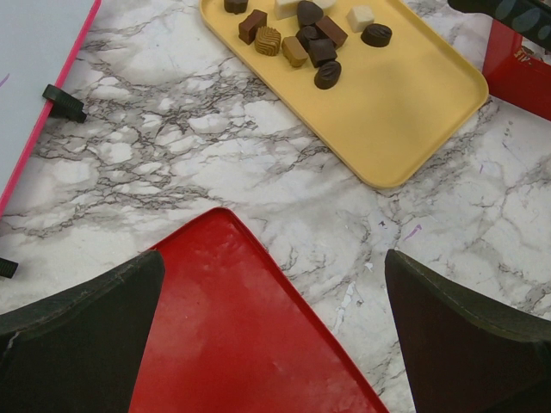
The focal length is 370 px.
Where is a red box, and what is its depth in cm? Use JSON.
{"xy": [527, 82], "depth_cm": 42.7}
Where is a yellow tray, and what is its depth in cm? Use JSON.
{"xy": [407, 94], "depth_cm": 43.4}
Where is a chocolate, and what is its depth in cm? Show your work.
Position in the image: (377, 33)
Endpoints: (363, 31), (389, 39)
Apparent span = √((389 - 363)² + (39 - 31)²) = 27 px
Physical span ≈ 3.2 cm
Depth = focal length · physical span / apparent span = 370 · 3.2 / 27 = 43.9 cm
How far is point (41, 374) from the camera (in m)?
0.075
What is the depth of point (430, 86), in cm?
44.3
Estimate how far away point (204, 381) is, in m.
0.305
